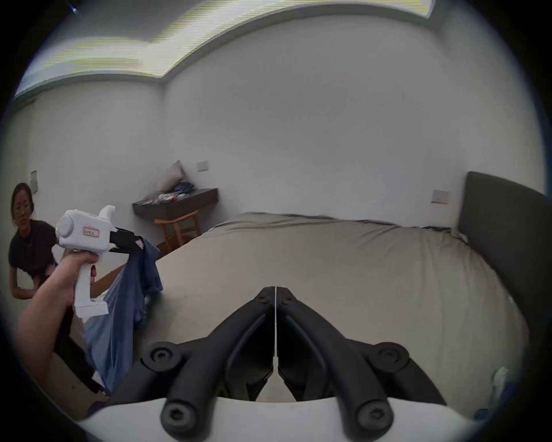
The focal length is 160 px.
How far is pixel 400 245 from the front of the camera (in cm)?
76.0

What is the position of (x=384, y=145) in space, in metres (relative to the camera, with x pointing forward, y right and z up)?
(0.896, 0.758, 0.529)

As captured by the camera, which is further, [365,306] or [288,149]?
[288,149]

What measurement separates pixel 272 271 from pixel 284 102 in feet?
3.930

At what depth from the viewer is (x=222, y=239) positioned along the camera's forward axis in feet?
3.312

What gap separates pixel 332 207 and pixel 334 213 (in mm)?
48

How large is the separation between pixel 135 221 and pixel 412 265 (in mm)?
2506

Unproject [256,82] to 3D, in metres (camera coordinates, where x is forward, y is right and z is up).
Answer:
(1.054, -0.166, 1.174)

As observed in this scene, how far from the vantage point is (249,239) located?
99.3 centimetres

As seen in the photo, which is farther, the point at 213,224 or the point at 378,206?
the point at 213,224

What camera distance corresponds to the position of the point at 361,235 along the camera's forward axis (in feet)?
3.077

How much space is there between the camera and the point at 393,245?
777mm

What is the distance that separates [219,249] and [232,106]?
1236 millimetres

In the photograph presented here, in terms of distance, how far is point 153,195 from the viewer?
1.310 m

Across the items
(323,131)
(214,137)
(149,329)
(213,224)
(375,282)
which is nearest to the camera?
(149,329)

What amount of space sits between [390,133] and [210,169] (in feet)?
5.344

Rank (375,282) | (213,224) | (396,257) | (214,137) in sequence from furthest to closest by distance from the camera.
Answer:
1. (213,224)
2. (214,137)
3. (396,257)
4. (375,282)

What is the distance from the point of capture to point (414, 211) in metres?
0.953

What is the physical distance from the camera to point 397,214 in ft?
3.341

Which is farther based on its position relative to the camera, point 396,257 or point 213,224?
point 213,224

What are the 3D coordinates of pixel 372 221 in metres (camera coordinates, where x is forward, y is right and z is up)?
(1.109, 0.732, 0.003)

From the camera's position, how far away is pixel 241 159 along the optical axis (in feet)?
4.487

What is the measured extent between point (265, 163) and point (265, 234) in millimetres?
625
